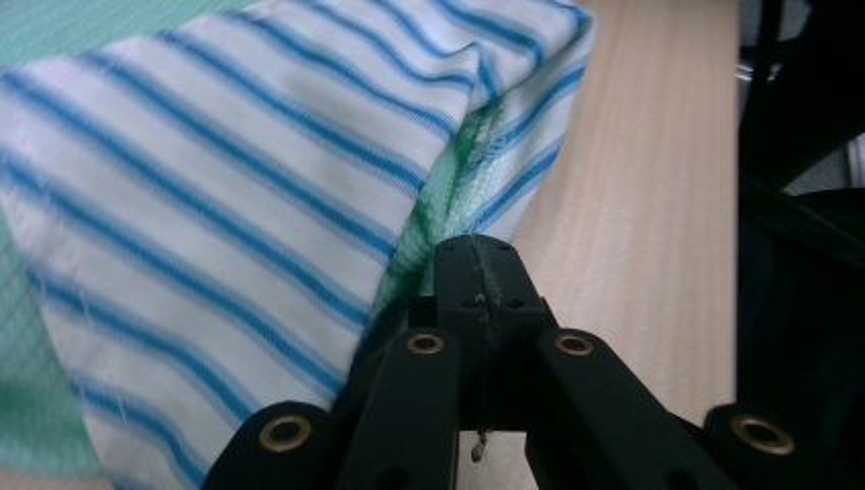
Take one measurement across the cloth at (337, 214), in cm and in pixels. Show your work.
True span ≈ 14.4 cm
Edges: (37, 295), (553, 156)
Span in the image = √((553 − 37)² + (295 − 156)²) = 534 px
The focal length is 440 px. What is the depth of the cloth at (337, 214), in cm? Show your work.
Depth = focal length × true span ÷ span in the image = 440 × 14.4 ÷ 534 = 11.9 cm
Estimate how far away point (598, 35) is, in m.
0.17
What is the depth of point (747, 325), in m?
0.23
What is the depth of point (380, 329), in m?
0.10
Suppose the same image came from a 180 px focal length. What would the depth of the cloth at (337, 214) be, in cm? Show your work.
Depth = focal length × true span ÷ span in the image = 180 × 14.4 ÷ 534 = 4.9 cm
